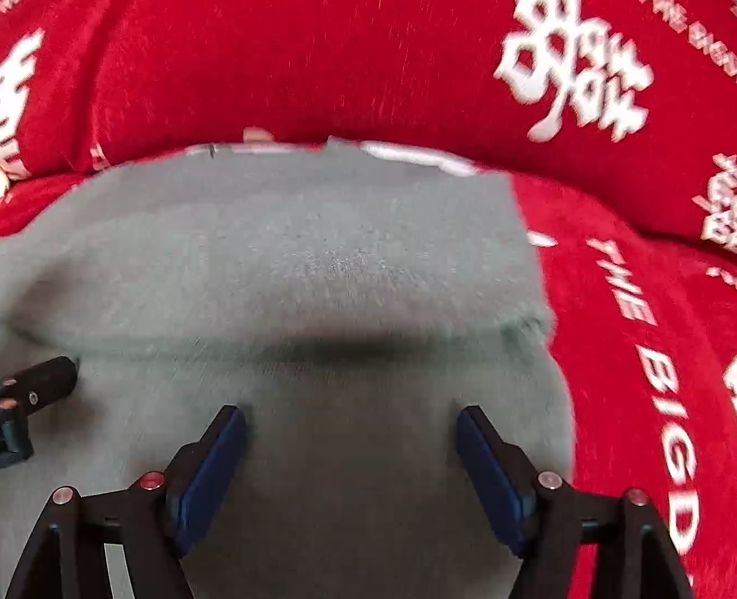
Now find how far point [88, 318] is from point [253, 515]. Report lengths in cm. Around 14.6 cm.
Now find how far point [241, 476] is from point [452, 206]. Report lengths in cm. Around 20.2 cm.
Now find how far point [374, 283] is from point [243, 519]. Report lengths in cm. Around 12.3 cm.
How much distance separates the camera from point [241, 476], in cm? Around 10.7 cm.
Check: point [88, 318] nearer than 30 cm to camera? Yes.
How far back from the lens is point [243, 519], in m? Around 0.097 m.
